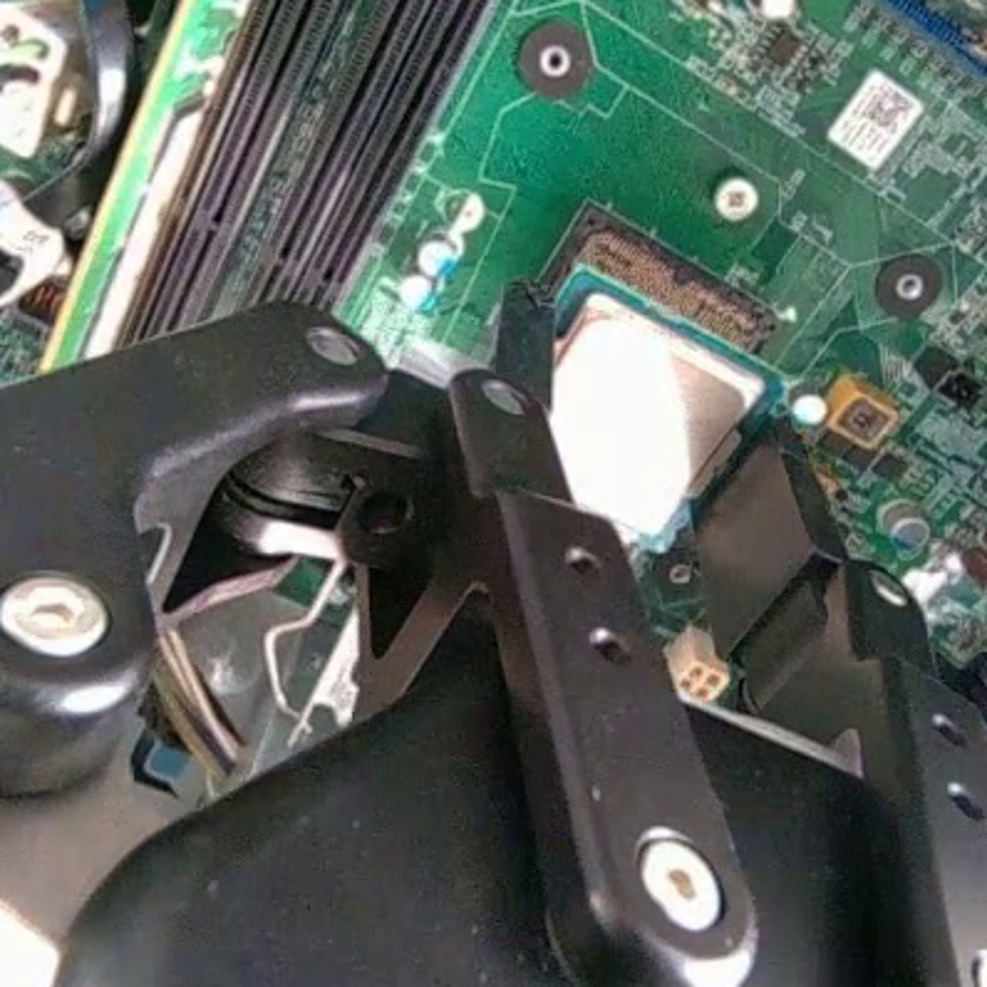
Operator: For a two-finger grasp, how wide is the small white sticker located at column 881, row 115? (Unit: centimeters) Leave out the unit.
Robot: 1.2
Operator: How far back from the lens is the small white sticker located at column 881, row 115? (Unit: centimeters) Leave out the unit.
Robot: 16.5
